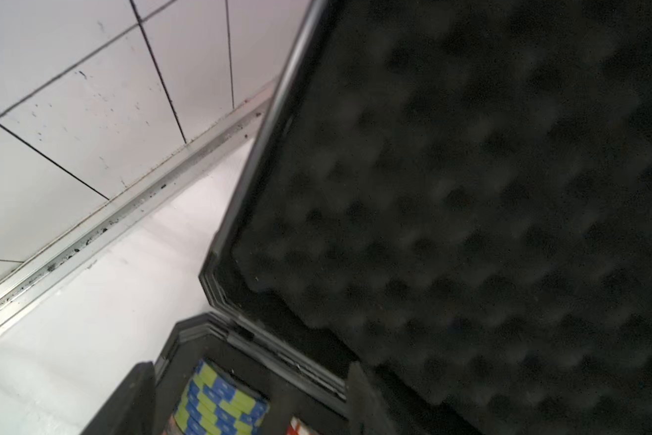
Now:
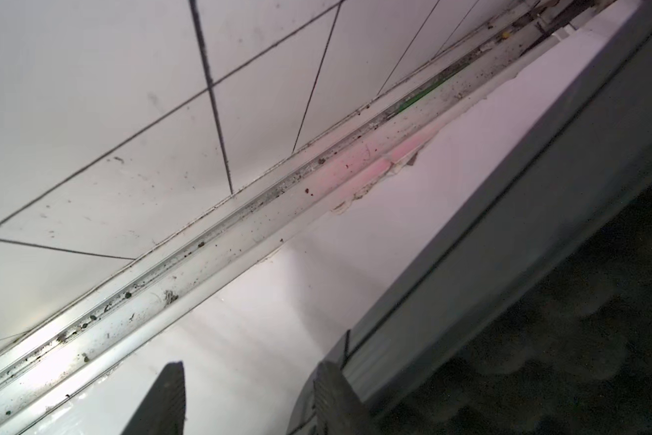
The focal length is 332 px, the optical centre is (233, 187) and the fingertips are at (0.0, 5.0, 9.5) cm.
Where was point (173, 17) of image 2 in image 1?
out of view
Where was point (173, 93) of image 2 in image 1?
[114, 23]
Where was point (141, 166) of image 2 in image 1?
[100, 85]
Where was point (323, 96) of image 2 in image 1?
[242, 54]
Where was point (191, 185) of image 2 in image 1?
[144, 119]
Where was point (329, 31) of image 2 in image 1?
out of view
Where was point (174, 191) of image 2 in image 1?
[131, 122]
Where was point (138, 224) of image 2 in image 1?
[106, 152]
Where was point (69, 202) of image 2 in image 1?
[51, 107]
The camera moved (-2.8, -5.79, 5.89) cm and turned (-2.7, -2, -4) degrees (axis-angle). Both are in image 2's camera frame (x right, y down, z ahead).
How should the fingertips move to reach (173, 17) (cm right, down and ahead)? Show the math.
In image 1: out of view, so can't triangulate
Estimated depth ≈ 7.8 cm
Right of the camera ≈ -1.4 cm
Down from the camera ≈ -3.7 cm
Offset = (right, down, depth) - fingertips = (-1.4, -3.7, 7.8) - (0.0, 5.0, 9.5) = (-1.4, -8.7, -1.7) cm
Between the fingers? no
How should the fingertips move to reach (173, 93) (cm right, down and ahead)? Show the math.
In image 1: (114, 23)
Lens distortion: small, but non-square pixels can throw off triangulation
Estimated depth ≈ 10.1 cm
Right of the camera ≈ -1.8 cm
Down from the camera ≈ -2.7 cm
Offset = (right, down, depth) - fingertips = (-1.8, -2.7, 10.1) - (0.0, 5.0, 9.5) = (-1.8, -7.7, 0.6) cm
Between the fingers? no
